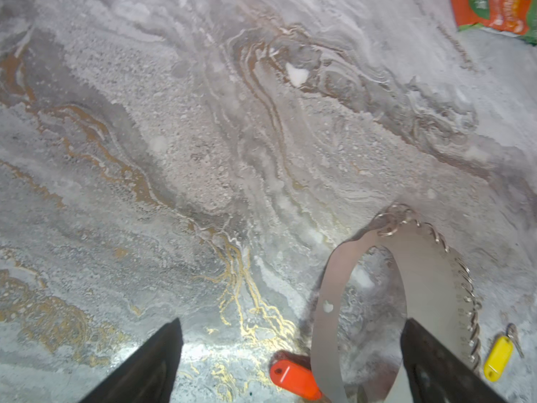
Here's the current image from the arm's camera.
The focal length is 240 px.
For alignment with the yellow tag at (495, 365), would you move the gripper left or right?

right

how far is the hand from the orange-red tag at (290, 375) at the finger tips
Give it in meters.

0.130 meters

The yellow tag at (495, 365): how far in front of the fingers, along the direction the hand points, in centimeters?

9.6 centimeters

